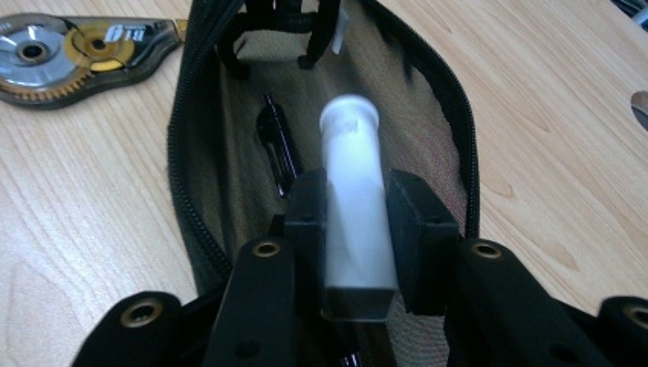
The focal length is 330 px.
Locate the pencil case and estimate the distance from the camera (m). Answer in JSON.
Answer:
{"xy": [230, 153], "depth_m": 0.167}

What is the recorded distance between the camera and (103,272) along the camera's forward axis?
0.14 metres

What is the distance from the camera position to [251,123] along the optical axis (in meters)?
0.18

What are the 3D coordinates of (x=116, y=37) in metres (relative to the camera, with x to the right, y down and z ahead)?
(-0.105, -0.074, 0.168)

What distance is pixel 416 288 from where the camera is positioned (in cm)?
7.8

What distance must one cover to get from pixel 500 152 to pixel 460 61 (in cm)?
7.3

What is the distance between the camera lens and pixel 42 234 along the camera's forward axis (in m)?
0.14

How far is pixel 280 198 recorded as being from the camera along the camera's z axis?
163 mm

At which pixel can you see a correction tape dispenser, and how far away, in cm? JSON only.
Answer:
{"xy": [69, 48], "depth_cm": 16.0}

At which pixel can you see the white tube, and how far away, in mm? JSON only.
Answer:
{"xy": [353, 191], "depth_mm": 100}

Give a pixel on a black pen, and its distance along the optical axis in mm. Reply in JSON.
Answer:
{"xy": [277, 141], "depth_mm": 168}

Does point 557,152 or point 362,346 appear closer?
point 362,346

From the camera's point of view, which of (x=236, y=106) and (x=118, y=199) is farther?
(x=236, y=106)

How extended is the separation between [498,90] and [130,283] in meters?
0.25

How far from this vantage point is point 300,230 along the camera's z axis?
2.94 inches

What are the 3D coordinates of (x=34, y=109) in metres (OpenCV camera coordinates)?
(-0.138, -0.035, 0.158)

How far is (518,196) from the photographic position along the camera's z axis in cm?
19.5

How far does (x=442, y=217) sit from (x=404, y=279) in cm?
2.0

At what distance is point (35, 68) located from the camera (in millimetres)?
153

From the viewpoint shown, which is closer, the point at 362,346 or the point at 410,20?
the point at 362,346
